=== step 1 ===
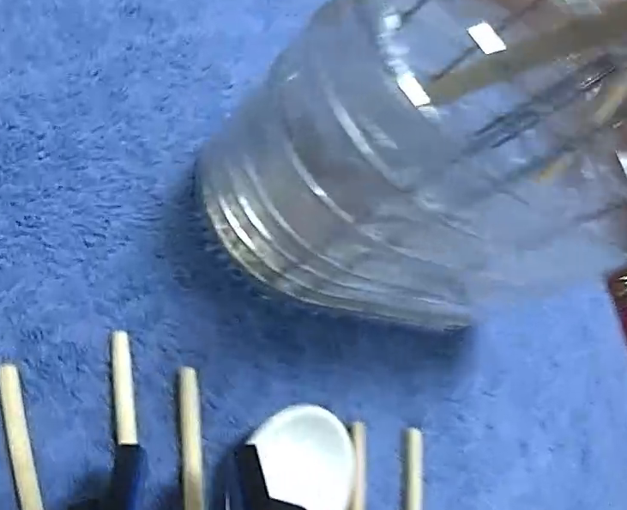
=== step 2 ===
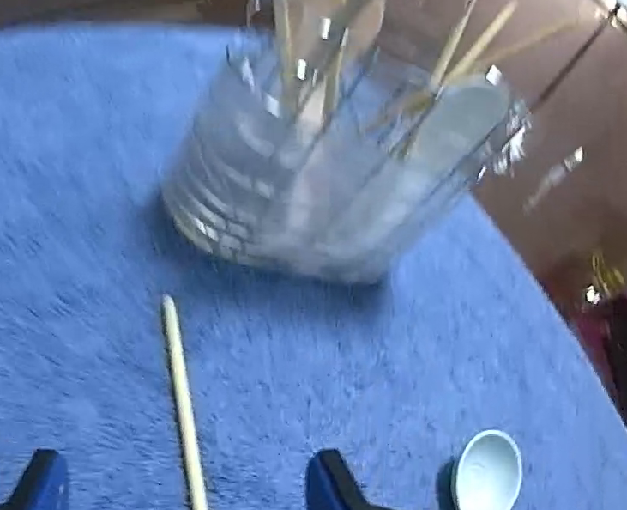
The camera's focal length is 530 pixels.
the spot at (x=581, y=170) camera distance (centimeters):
105.2
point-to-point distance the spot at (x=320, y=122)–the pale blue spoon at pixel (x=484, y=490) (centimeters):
19.9
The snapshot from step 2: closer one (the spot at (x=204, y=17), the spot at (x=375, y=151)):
spot at (x=375, y=151)
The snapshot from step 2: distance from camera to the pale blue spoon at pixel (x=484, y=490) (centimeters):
25.0
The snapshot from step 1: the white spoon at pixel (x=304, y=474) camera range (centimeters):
15.4
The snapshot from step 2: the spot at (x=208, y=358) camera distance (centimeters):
22.8
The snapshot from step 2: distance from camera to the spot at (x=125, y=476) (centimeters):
17.5
